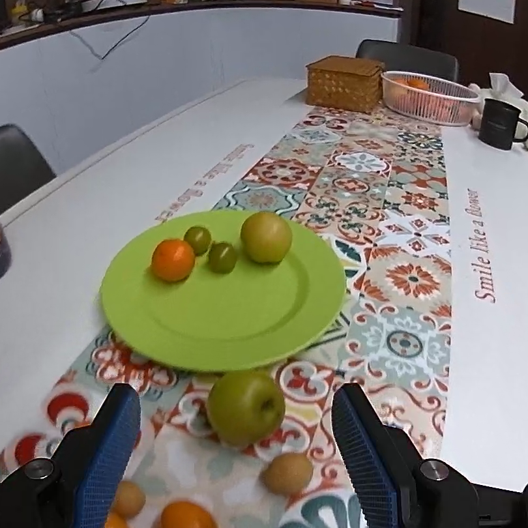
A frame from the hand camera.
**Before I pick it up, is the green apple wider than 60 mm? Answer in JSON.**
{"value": false}

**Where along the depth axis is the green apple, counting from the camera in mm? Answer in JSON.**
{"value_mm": 228}

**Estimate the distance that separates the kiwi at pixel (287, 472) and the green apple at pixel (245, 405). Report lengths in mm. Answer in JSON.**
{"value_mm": 48}

